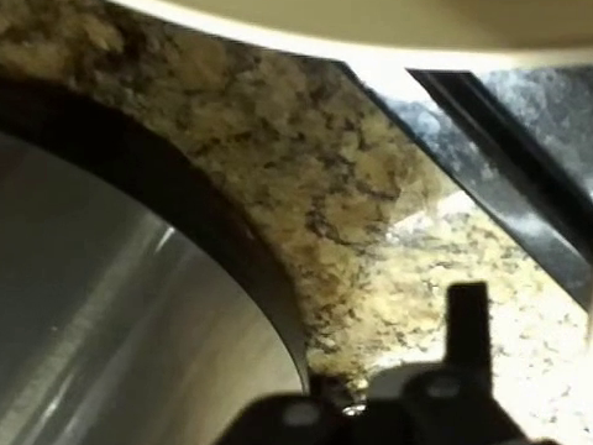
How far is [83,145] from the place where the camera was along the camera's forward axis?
33.1 cm

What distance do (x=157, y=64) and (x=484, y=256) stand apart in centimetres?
13.7

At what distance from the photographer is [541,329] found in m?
0.359

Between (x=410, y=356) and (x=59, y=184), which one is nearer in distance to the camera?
(x=59, y=184)

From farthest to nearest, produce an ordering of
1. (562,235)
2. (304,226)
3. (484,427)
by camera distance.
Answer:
(304,226) → (562,235) → (484,427)

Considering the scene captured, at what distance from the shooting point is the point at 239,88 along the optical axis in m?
0.327

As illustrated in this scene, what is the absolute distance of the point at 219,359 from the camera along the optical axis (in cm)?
32.6

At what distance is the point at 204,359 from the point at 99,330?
39 mm

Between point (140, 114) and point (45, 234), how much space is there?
0.071m

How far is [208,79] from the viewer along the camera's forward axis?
33.0 centimetres

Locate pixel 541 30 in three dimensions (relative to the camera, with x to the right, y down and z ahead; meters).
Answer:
(0.036, -0.029, 0.130)

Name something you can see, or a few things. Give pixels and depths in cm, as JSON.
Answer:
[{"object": "steel cooker", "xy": [36, 349], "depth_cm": 28.5}]

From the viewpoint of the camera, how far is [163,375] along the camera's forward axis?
0.307 metres

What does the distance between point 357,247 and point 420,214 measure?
0.037 meters

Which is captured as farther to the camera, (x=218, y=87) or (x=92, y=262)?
(x=218, y=87)

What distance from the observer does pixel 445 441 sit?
0.108 m

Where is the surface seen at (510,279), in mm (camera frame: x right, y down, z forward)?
(83, 22, 346)

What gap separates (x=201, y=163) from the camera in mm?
363
